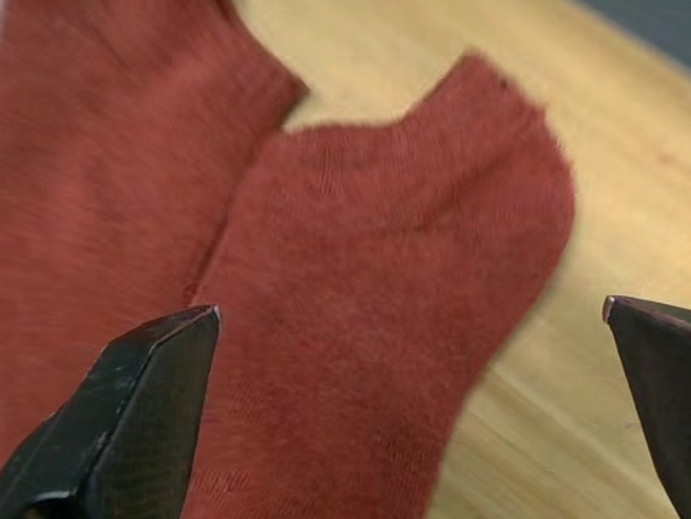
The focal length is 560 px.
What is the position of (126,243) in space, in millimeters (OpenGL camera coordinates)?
(-68, 5, -177)

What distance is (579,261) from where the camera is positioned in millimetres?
167

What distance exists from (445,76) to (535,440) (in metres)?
0.114

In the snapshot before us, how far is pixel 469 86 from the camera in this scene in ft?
0.568

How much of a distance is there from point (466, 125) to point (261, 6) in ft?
0.266

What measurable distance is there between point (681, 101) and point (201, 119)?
5.95 inches

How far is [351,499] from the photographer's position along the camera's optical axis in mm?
158

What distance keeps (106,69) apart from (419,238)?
4.53 inches

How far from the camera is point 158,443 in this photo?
0.242 feet

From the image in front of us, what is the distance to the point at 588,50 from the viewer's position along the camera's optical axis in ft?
0.572

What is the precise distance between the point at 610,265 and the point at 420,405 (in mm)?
71

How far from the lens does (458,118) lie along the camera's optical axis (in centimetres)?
17.2

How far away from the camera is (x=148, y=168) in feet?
0.589

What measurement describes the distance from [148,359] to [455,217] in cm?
11.4

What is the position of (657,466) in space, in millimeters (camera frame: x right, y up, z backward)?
(49, -32, -85)

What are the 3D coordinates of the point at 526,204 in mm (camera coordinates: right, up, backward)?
(55, 17, -168)

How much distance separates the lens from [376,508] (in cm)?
15.9

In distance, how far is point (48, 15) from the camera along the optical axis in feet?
0.606
